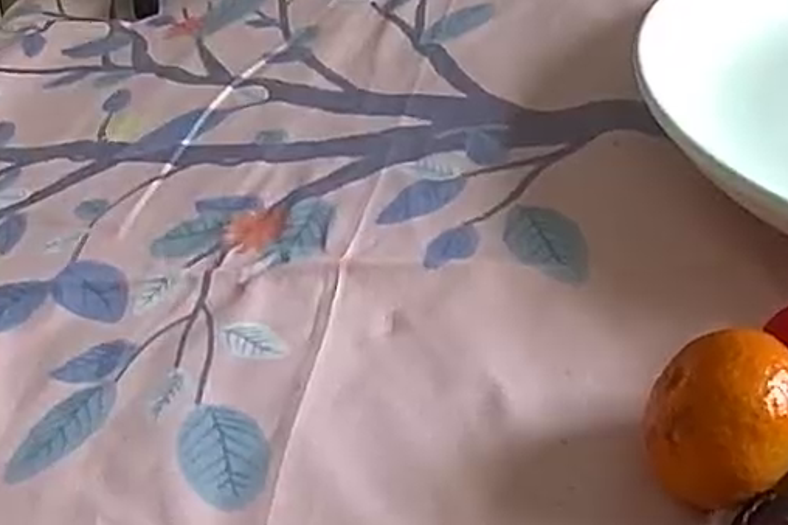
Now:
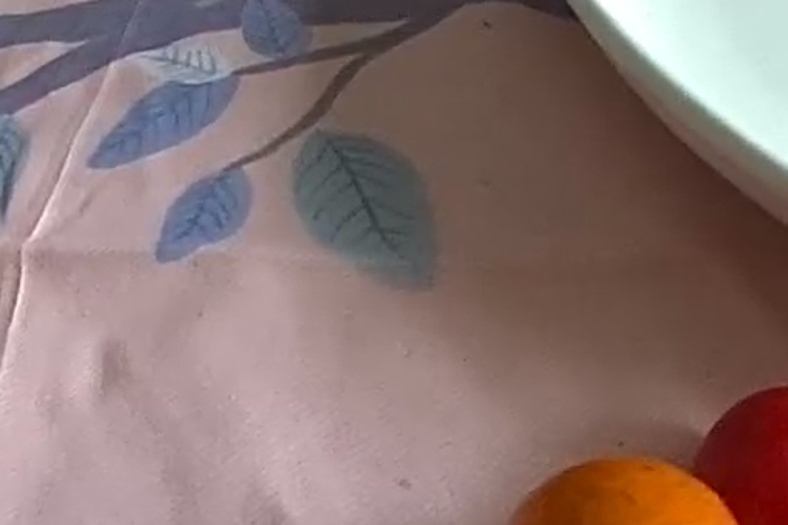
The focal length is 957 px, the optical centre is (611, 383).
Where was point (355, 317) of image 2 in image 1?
[541, 295]
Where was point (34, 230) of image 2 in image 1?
[345, 255]
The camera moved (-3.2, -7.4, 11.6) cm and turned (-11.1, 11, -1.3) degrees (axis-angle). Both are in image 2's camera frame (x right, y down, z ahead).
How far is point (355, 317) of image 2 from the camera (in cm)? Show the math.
In image 1: (541, 295)
Lens distortion: small
Without the rotation = (541, 295) rotated by (11.1, -11, 1.3) degrees = (349, 91)
Shift in y = 91 − 317 = -226 px
Pixels from centre = 91 − 383 = -292 px
Depth = (focal length × move down − pixels from centre × move ahead) / shift = (957 × (-7.4) − (-292) × 11.6) / (-226) = (-7081.8 − (-3387.2)) / (-226) = -3694.6 / (-226) = 16.3 cm
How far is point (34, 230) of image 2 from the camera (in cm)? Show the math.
In image 1: (345, 255)
Lens distortion: too large to triangulate
Depth ≈ 16.7 cm
